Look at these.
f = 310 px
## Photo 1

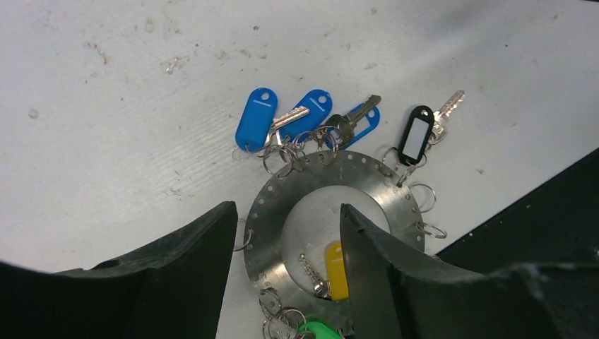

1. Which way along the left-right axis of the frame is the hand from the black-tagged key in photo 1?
left
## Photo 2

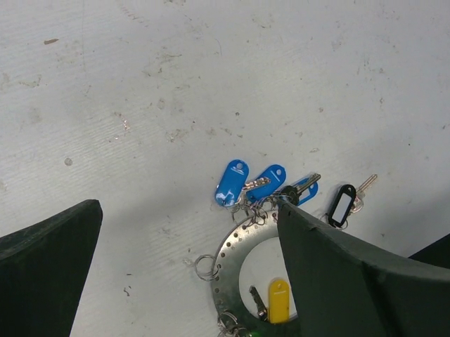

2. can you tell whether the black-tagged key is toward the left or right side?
right
